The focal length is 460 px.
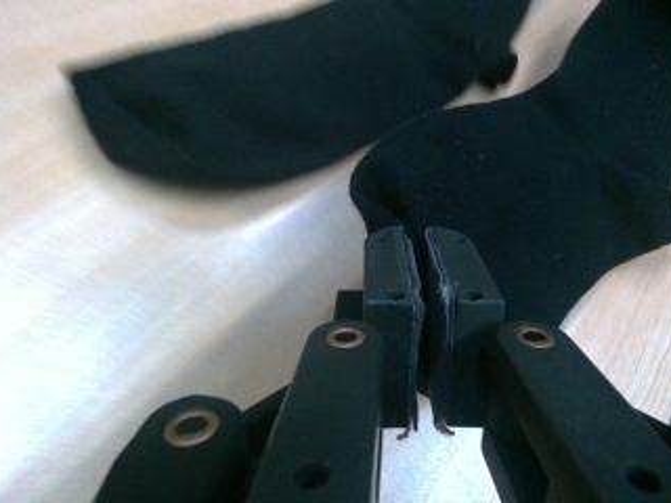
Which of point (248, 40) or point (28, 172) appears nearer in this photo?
point (28, 172)

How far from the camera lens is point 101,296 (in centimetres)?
14.0

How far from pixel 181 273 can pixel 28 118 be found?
8.0 centimetres

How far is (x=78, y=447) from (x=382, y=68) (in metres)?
0.18

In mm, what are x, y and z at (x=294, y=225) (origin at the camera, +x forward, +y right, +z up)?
(164, -14, 9)

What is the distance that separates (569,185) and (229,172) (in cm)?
13.4

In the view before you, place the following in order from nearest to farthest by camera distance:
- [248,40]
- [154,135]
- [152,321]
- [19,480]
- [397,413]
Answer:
[397,413], [19,480], [152,321], [154,135], [248,40]

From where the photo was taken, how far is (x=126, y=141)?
16.1 centimetres

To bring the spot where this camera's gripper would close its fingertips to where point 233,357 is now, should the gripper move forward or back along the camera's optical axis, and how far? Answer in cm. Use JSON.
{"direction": "forward", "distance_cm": 2.6}

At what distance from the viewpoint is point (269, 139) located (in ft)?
0.58

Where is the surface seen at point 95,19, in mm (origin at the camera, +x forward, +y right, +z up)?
(193, -98, 95)

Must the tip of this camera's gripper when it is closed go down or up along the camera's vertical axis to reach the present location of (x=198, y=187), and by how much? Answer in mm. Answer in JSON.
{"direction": "up", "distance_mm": 30}

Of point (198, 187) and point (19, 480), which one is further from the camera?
point (198, 187)

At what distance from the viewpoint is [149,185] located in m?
0.16

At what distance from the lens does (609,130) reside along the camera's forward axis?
19.6cm

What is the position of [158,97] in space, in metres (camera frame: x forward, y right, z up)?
(0.165, -0.062, 0.054)

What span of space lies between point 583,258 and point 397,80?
112 mm

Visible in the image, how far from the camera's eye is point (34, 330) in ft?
0.43

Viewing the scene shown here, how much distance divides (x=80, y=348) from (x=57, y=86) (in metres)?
0.10

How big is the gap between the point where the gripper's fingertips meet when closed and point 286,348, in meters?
0.05

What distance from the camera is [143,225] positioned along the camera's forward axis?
153 millimetres

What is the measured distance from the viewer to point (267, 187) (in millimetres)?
170

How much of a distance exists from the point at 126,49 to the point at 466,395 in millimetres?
187

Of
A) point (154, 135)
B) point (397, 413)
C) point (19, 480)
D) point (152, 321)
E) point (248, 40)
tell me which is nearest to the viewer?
point (397, 413)

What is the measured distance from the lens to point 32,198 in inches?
5.95

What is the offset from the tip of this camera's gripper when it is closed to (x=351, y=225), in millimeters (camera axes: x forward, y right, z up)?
(56, -13, 17)
